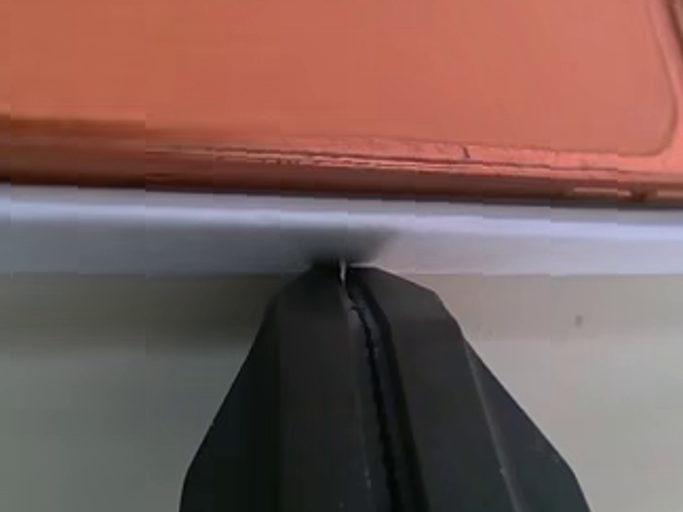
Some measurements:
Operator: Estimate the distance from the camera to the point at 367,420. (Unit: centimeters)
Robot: 6.8 cm
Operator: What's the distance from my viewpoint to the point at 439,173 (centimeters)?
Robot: 9.2 cm
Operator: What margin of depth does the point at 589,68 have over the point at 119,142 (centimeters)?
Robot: 3.5 cm
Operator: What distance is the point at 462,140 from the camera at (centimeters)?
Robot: 9.5 cm
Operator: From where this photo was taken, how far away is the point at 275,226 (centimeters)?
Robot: 8.6 cm
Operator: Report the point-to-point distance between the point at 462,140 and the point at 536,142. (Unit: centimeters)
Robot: 1.1 cm
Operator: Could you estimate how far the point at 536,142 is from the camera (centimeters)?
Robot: 10.1 cm
